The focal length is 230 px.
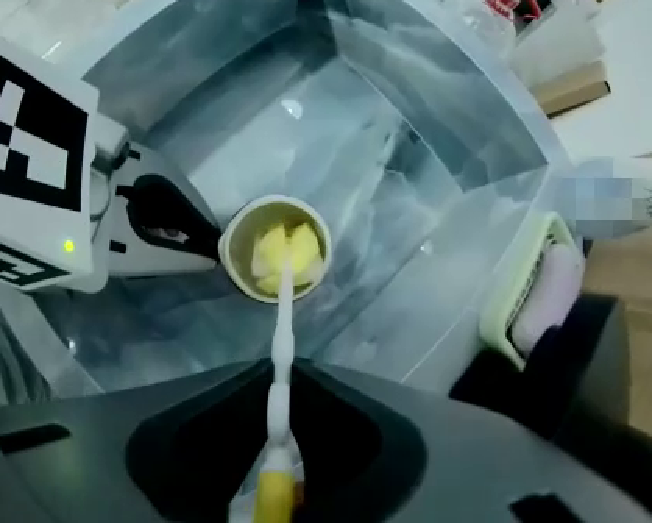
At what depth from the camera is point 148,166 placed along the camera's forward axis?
12.6 centimetres

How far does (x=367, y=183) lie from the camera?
0.278 meters

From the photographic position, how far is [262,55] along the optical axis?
22.8cm

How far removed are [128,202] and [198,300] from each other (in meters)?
0.155

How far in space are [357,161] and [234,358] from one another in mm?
280

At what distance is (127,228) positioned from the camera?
0.359 ft

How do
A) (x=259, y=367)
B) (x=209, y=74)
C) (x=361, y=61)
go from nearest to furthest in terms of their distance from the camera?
(x=259, y=367)
(x=209, y=74)
(x=361, y=61)

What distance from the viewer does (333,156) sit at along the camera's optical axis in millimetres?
265

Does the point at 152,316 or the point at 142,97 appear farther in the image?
the point at 152,316

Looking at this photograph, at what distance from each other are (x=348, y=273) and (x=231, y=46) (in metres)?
0.310

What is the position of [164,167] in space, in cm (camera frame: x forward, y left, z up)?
(13.9, 11.7, 6.8)

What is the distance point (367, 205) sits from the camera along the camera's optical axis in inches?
11.03

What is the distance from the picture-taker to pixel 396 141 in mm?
283

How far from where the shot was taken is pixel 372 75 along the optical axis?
0.827ft

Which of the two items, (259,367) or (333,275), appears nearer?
(259,367)

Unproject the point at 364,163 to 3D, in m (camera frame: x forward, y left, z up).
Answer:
(0.275, -0.049, 0.119)

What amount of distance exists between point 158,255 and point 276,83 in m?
0.247

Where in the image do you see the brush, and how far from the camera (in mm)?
(281, 334), 117 mm
